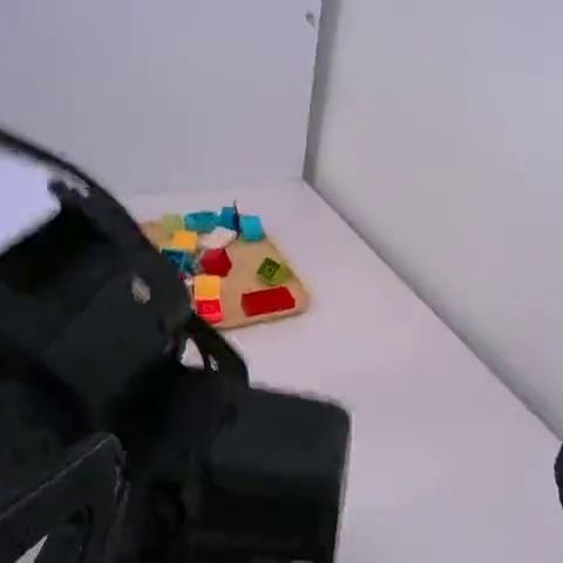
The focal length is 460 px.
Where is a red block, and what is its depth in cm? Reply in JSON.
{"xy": [273, 299], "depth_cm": 60.9}
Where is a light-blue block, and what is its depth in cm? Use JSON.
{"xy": [201, 222], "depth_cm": 73.7}
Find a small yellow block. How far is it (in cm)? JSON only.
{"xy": [205, 284], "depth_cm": 60.4}
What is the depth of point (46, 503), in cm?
7.2
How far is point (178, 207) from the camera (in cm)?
81.4
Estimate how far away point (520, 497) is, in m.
0.455
